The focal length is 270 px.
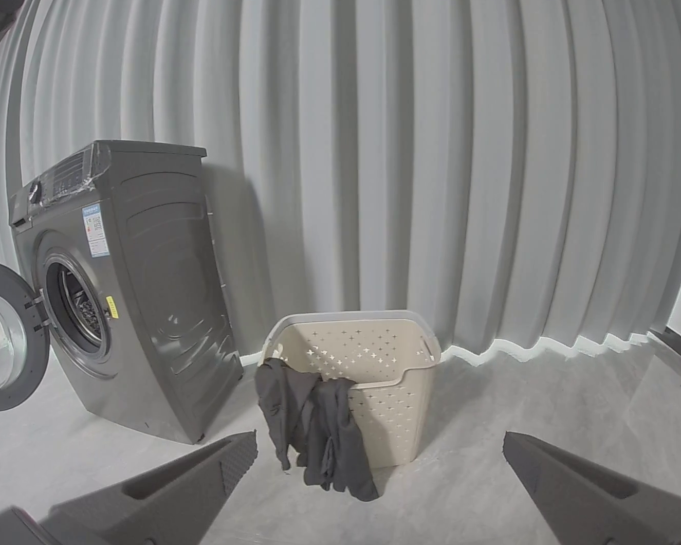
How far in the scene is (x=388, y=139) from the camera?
79.1 centimetres

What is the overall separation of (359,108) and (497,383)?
1092mm

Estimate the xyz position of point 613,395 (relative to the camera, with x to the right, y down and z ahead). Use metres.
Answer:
(1.025, 0.446, 0.620)

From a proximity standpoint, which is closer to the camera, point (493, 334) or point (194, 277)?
point (194, 277)

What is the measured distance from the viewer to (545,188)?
2.556ft

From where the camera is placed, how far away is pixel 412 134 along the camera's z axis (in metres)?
0.834

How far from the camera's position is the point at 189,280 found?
2.434ft

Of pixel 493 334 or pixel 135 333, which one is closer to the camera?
pixel 135 333

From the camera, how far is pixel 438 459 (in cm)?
58.0

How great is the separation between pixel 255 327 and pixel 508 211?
1076mm

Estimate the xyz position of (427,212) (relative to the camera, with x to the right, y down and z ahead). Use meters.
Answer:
(0.296, -0.211, 0.881)

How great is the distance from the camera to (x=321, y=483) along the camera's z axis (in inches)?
19.30

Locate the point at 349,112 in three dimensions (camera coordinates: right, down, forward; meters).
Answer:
(0.018, -0.526, 0.816)

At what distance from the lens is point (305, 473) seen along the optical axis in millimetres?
509

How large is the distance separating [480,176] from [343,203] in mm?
485

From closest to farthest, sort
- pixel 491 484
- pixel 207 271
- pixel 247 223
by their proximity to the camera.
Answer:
pixel 491 484, pixel 207 271, pixel 247 223

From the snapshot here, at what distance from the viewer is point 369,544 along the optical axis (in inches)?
15.56

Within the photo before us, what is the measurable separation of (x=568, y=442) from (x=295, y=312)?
3.497ft

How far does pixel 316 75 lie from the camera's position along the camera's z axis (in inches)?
30.70

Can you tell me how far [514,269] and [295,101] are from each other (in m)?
1.030

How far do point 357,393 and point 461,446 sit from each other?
1.352ft

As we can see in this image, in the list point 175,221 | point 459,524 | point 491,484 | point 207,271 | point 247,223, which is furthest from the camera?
point 247,223

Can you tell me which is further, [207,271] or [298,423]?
[207,271]
